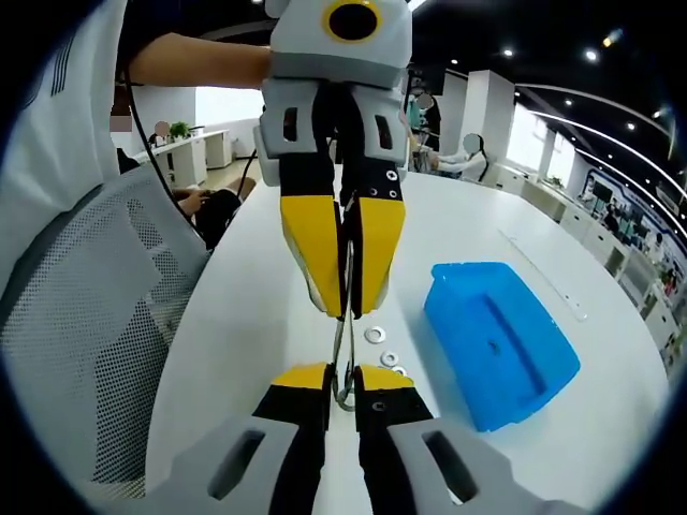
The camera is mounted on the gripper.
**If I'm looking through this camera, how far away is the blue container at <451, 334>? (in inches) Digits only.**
7.2

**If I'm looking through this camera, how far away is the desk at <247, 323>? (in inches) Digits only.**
7.8

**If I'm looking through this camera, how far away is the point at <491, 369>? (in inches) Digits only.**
5.0

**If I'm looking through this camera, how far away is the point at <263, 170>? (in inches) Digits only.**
3.5

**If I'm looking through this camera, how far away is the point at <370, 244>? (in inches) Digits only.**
3.4

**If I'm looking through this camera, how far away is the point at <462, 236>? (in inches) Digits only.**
15.4

